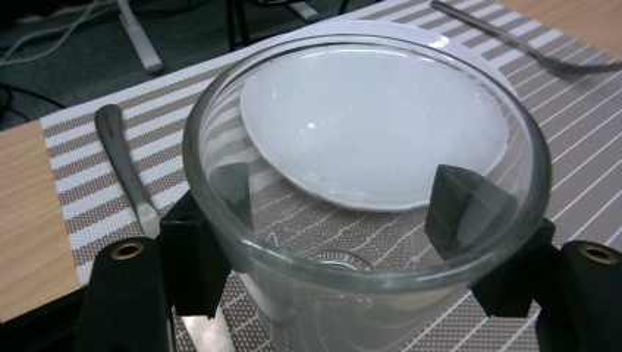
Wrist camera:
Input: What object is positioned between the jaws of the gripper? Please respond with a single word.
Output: Glass
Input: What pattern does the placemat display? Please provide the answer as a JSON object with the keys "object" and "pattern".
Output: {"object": "placemat", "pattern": "striped"}
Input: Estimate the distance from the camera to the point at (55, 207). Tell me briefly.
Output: Somewhere near 18.7 cm.
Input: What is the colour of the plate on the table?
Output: White
